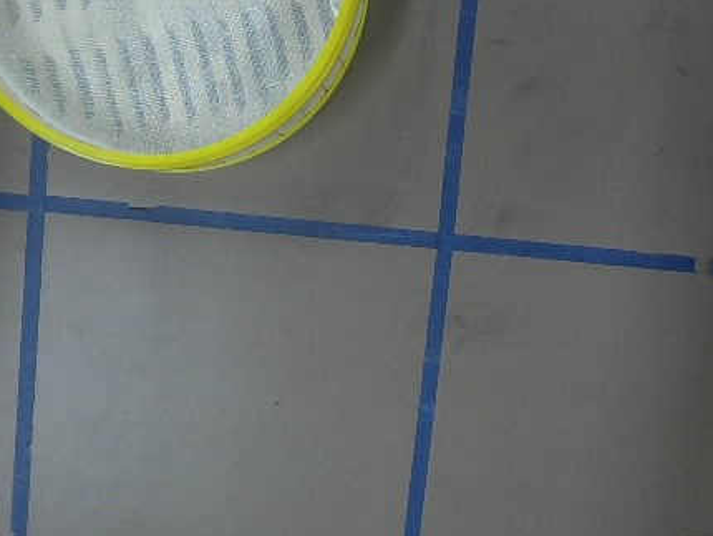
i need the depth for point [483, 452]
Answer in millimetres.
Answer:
The depth is 476mm.
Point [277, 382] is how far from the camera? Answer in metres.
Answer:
0.474m.
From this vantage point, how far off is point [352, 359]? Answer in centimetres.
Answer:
Its depth is about 47.1cm.
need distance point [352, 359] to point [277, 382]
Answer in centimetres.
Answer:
My estimate is 4.8cm.
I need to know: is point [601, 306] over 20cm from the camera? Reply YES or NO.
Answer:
YES
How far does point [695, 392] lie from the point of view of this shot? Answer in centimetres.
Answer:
It's about 46.8cm away.
